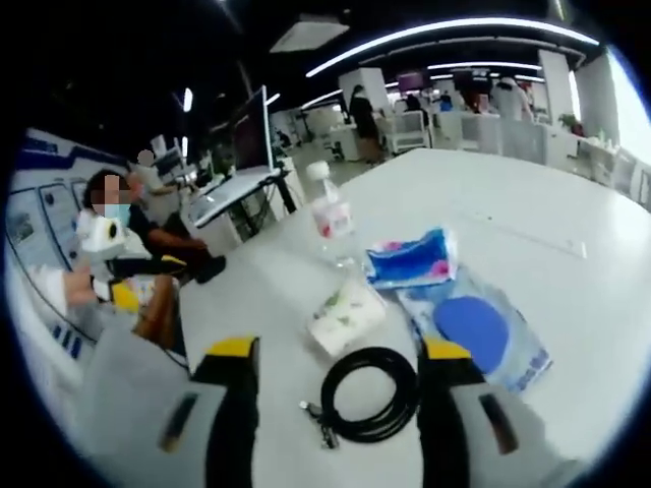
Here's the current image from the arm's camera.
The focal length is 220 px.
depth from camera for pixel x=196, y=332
0.319 meters
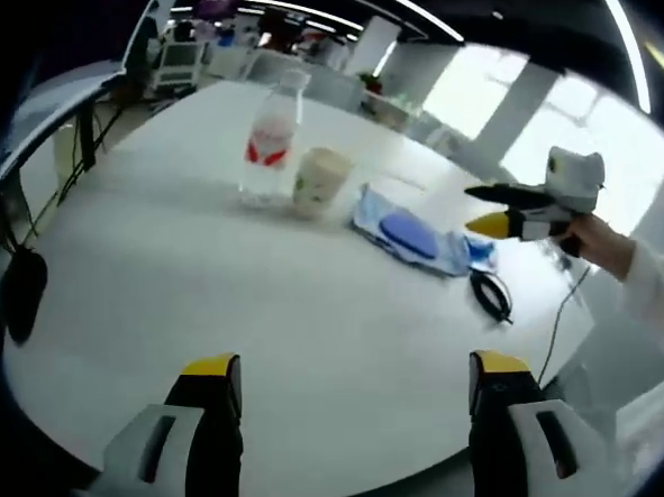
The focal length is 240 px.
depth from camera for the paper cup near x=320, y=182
0.280 meters
